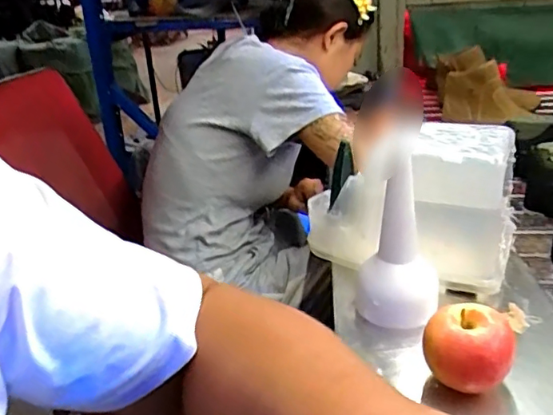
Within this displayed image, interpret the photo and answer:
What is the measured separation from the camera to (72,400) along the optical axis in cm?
28.9

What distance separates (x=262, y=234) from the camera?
3.516 ft

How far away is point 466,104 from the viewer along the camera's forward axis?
1288 mm

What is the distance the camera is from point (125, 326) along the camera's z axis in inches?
11.43

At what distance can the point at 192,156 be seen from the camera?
0.949m

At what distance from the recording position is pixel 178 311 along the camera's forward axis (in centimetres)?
31.6

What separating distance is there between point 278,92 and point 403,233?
416 millimetres

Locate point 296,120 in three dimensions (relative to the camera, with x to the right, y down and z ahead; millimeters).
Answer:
(32, -142, 904)

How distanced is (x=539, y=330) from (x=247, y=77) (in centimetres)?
59.4

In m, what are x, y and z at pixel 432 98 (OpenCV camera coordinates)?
(0.484, -0.338, 1.715)

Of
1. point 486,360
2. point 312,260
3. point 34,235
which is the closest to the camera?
point 34,235

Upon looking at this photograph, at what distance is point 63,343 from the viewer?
27.1 centimetres

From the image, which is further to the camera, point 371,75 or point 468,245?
point 371,75

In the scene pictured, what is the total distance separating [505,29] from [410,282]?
138.6 cm

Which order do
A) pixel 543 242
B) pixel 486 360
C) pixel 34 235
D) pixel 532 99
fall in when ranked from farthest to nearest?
pixel 532 99, pixel 543 242, pixel 486 360, pixel 34 235

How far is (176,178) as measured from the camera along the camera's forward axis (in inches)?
37.66

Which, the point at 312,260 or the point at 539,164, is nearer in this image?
the point at 312,260

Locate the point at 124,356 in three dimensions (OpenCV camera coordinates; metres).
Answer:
(-0.080, 0.078, 0.291)

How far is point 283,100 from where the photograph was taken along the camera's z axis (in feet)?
2.957

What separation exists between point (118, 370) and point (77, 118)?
1041 mm

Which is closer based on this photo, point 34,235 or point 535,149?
point 34,235

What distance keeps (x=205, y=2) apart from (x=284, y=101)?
89.4 centimetres

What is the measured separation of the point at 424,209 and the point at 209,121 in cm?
44.9
